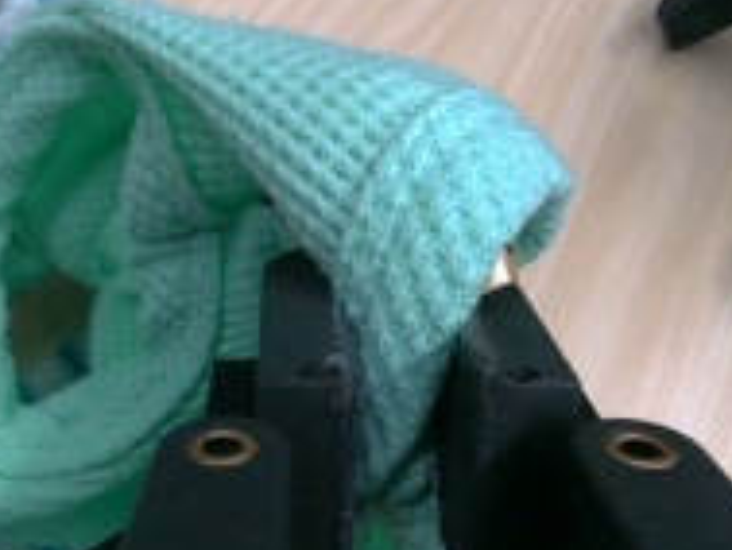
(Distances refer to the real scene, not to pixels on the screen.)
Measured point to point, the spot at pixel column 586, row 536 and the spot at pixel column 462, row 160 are 0.04 meters apart.
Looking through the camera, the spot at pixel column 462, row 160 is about 0.09 meters away.
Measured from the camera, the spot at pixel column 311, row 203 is 0.09 meters away.
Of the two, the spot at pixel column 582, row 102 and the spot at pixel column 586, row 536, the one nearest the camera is the spot at pixel column 586, row 536.
